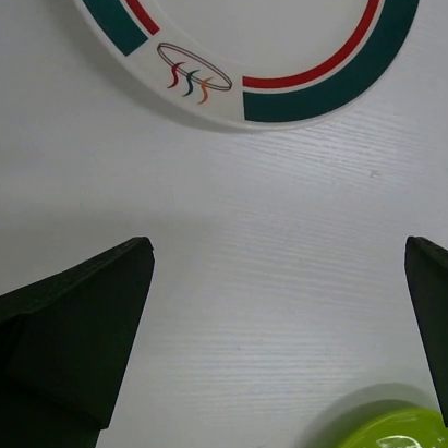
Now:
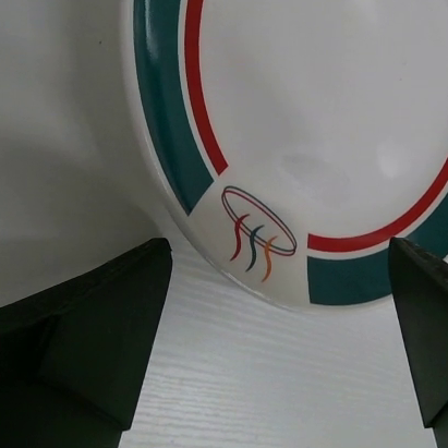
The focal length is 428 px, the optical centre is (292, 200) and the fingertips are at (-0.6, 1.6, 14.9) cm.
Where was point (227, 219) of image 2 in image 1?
[164, 63]
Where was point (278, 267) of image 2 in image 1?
[215, 97]
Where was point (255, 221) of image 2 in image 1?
[191, 67]
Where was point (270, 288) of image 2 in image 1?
[207, 108]
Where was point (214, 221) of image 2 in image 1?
[151, 63]
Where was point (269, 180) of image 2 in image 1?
[201, 40]
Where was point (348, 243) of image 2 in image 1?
[279, 82]
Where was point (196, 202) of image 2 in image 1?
[133, 50]
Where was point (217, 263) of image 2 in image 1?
[155, 88]
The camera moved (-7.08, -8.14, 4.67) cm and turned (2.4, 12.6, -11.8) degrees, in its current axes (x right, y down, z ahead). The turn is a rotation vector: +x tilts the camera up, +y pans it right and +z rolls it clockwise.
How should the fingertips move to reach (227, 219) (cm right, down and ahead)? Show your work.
In image 1: (164, 63)
Lens distortion: small
Without the rotation = (164, 63) rotated by (-2.4, -12.6, 11.8) degrees = (89, 36)
Disparity in y = 36 - 219 = -183 px
Pixels from centre = 36 - 200 = -164 px
Depth = (focal length * move down - pixels from centre * move ahead) / disparity = (428 * (-8.14) - (-164) * 4.67) / (-183) = (-3483.92 - (-765.88)) / (-183) = -2718.04 / (-183) = 14.9 cm
Right of the camera = (x - centre x) * depth / focal length = (227 - 292) * 14.9 / 428 = -2.3 cm
Down from the camera = (y - centre y) * depth / focal length = (219 - 200) * 14.9 / 428 = 0.7 cm
Offset = (right, down, depth) - fingertips = (-2.3, 0.7, 14.9) - (-0.6, 1.6, 14.9) = (-1.7, -0.9, 0.0) cm
Is that point where the fingertips would close? maybe
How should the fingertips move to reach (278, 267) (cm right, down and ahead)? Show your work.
In image 1: (215, 97)
Lens distortion: small
Without the rotation = (215, 97) rotated by (-2.4, -12.6, 11.8) degrees = (137, 86)
Disparity in y = 86 - 267 = -181 px
Pixels from centre = 86 - 200 = -114 px
Depth = (focal length * move down - pixels from centre * move ahead) / disparity = (428 * (-8.14) - (-114) * 4.67) / (-181) = (-3483.92 - (-532.38)) / (-181) = -2951.54 / (-181) = 16.3 cm
Right of the camera = (x - centre x) * depth / focal length = (278 - 292) * 16.3 / 428 = -0.5 cm
Down from the camera = (y - centre y) * depth / focal length = (267 - 200) * 16.3 / 428 = 2.6 cm
Offset = (right, down, depth) - fingertips = (-0.5, 2.6, 16.3) - (-0.6, 1.6, 14.9) = (0.1, 1.0, 1.4) cm
Is that point where the fingertips would close? maybe
